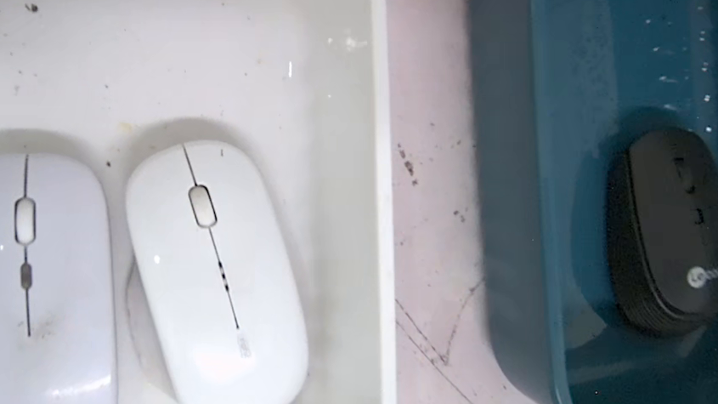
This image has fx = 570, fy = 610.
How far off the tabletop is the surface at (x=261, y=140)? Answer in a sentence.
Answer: Its height is 0.0 inches.
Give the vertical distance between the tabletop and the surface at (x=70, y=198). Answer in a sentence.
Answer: Its height is 0.8 inches.
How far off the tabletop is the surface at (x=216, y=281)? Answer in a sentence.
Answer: It's 1.3 inches up.
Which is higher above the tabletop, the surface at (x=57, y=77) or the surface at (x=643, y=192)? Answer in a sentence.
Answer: The surface at (x=643, y=192) is higher.
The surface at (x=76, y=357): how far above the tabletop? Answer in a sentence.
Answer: Its height is 1.0 inches.
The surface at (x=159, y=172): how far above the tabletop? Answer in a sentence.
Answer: It's 0.8 inches up.
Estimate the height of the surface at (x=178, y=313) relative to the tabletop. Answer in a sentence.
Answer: Its height is 1.2 inches.
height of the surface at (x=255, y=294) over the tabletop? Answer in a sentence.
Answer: Its height is 1.2 inches.
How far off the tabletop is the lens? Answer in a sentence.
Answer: The camera is at 9.6 inches.
